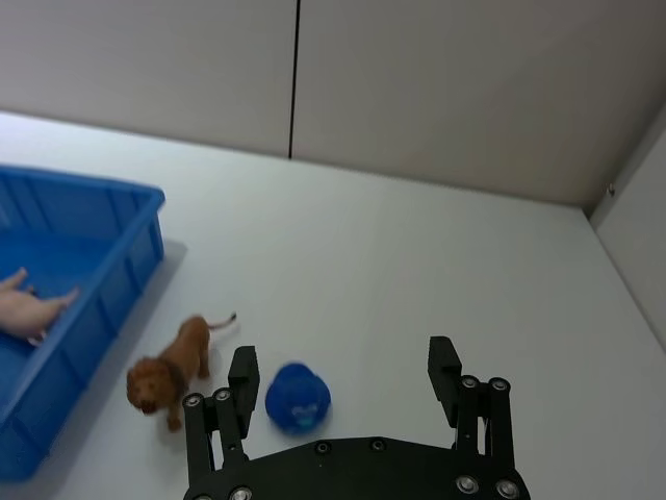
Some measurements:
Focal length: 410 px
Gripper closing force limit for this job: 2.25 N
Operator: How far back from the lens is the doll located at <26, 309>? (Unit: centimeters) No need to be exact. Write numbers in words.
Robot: thirty-one centimetres
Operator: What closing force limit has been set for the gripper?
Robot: 2.25 N
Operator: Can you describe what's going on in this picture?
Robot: A black two-fingered gripper reaches over a white surface where a brown toy lion and a small rounded blue object sit. To the left is a blue plastic bin with a pale pink toy animal inside. Plain light-coloured panels stand behind and to the right.
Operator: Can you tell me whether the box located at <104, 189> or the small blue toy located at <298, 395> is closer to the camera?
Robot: the small blue toy
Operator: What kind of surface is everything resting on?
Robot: Everything rests on a plain, smooth white surface.
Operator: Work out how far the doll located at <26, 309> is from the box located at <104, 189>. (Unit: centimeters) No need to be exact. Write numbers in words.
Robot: twelve centimetres
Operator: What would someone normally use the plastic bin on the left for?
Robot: It is normally used for storing or carrying things.
